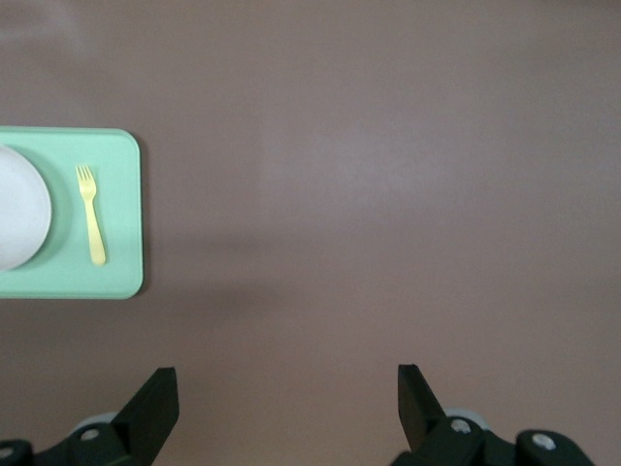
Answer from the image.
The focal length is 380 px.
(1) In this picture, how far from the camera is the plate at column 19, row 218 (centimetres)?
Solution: That's 58.5cm.
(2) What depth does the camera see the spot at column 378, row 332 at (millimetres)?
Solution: Maybe 624mm.
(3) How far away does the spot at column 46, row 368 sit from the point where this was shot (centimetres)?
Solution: Roughly 61.3cm from the viewpoint.
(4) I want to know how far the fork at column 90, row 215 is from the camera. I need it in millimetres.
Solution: Around 588mm.
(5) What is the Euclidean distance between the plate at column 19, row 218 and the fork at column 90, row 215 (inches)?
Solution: Best guess: 4.4in.
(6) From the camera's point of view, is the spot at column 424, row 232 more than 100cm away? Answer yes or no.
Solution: No.
